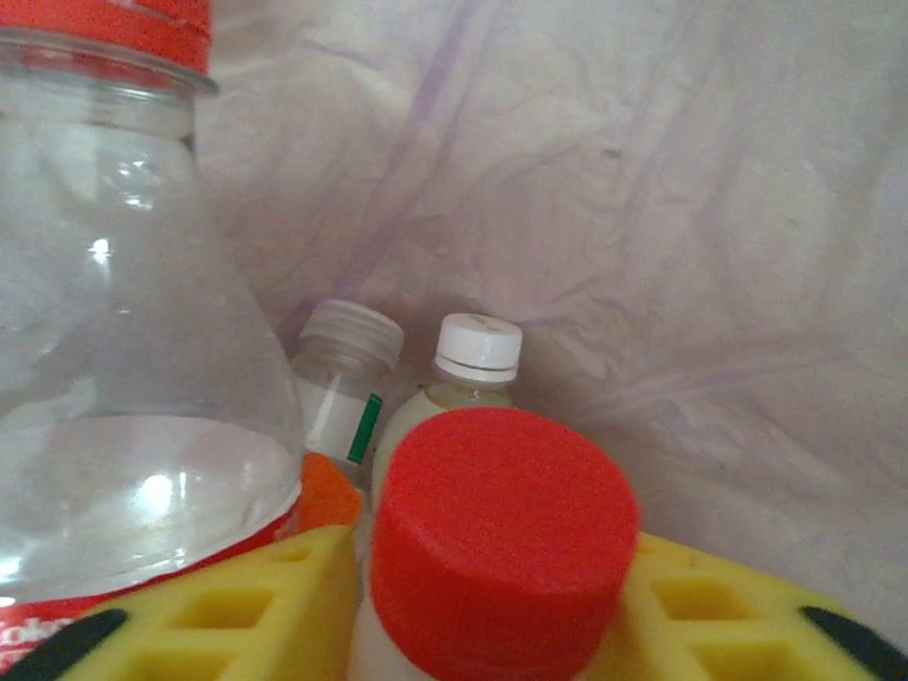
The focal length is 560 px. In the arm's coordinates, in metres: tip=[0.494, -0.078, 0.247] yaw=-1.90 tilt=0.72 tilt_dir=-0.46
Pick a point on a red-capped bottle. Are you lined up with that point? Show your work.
Red-capped bottle: pixel (498, 510)
Spot straight below the gripper: (462, 550)
Gap right in the image ≈ 0.002 m
Gap up in the image ≈ 0.008 m
Image right, in the arm's axes = (cos(yaw), sin(yaw)) = (cos(-1.90), sin(-1.90)) = (-0.323, -0.946)
Image up, in the arm's axes = (-sin(yaw), cos(yaw)) = (0.946, -0.323)
Move = gap right × image right + gap up × image up = 0.002 × (-0.323, -0.946) + 0.008 × (0.946, -0.323) = (0.007, -0.004) m
New position = tip + move = (0.494, -0.078) + (0.007, -0.004) = (0.501, -0.082) m
Length of the move = √(0.007² + (-0.004)²) = 0.008 m
Lined up (within 0.02 m)? 0.008 < 0.02, so yes
